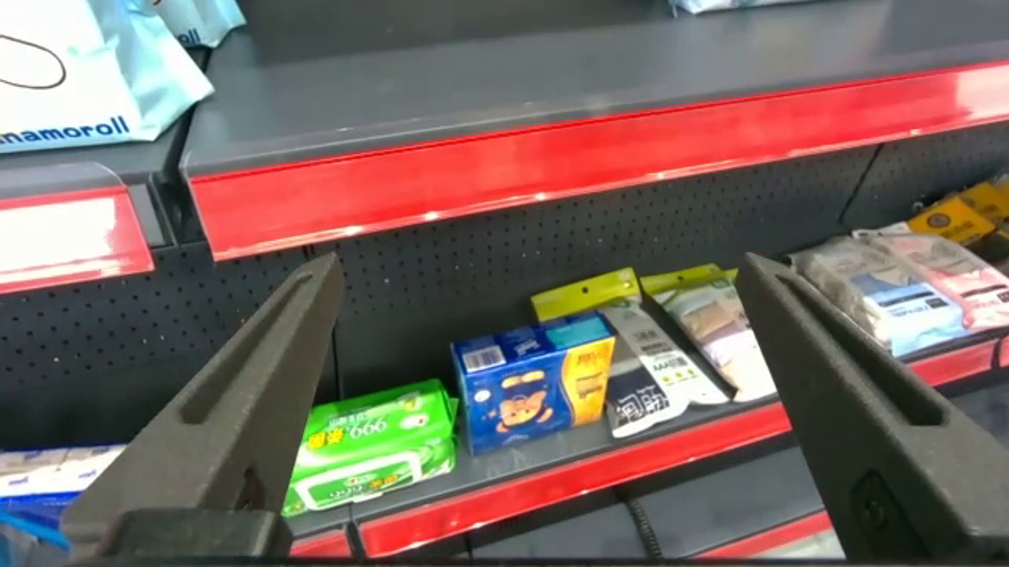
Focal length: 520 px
Prompt: When the green wipes pack seen at <376, 448> is pulled away from the light blue printed pack seen at <103, 79>, which side of the green wipes pack seen at <376, 448> goes last, left or right?
Response: left

Prompt: If the robot kept only the right half of the image, would the light blue printed pack seen at <103, 79> still be visible?
Response: no

Prompt: If a waterline drawn on the image rose steadily from its bottom edge, which of the green wipes pack seen at <376, 448> or the light blue printed pack seen at <103, 79> would it reach first?
Response: the green wipes pack

Prompt: Is it correct to say that the green wipes pack seen at <376, 448> sits farther from the camera than the light blue printed pack seen at <103, 79>?
Response: yes

